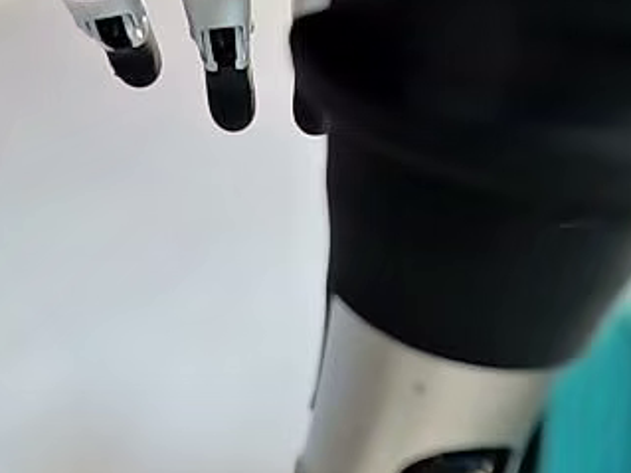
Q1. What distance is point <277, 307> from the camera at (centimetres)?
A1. about 59.2cm

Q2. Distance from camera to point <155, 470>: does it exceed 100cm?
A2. no

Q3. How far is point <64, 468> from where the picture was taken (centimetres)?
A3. about 50.7cm

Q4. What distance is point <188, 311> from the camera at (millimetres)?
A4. about 575mm

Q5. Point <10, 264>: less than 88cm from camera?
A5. yes

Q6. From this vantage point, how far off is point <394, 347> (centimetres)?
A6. about 9.1cm

